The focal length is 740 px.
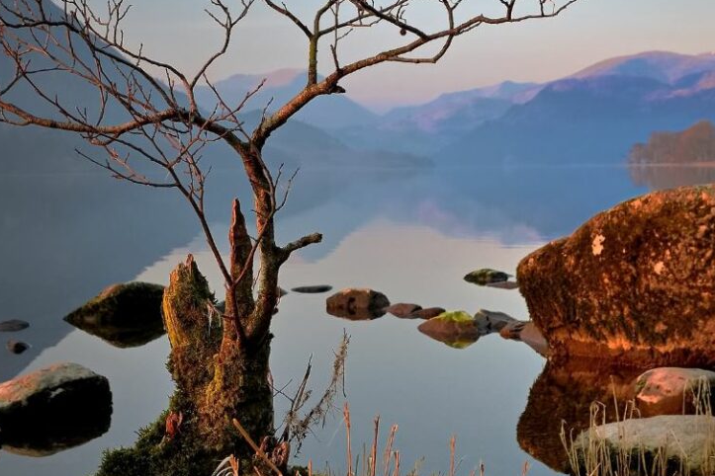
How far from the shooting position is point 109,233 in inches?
2277

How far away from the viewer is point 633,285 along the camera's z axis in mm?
14693

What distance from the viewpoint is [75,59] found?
5.19 metres

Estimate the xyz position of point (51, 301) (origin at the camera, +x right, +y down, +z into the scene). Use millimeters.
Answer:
(-11976, 2499, 29557)

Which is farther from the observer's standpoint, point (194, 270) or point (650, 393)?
point (650, 393)

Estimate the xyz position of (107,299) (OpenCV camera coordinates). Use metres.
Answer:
(-8.01, 1.98, 24.07)

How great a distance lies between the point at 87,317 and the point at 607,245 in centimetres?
1691

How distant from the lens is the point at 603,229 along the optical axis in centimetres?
1506

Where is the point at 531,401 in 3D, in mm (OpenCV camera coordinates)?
(3338, 3137, 14121)

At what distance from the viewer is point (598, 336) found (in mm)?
15389

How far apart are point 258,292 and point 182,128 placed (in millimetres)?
1564

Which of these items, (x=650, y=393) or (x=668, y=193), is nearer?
(x=650, y=393)

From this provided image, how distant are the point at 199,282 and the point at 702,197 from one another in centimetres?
1083

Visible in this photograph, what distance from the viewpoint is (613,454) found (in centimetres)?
892

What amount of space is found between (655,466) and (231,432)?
16.5 feet

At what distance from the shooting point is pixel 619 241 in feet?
48.6

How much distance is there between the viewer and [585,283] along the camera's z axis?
15200mm

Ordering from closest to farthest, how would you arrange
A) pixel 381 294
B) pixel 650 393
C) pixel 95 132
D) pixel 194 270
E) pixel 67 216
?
pixel 95 132 < pixel 194 270 < pixel 650 393 < pixel 381 294 < pixel 67 216

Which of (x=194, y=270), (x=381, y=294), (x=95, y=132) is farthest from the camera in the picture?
(x=381, y=294)

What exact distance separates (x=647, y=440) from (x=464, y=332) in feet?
36.1

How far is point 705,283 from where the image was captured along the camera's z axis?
46.0 feet

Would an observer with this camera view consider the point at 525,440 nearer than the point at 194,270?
No

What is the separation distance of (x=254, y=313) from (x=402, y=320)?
15.6 meters
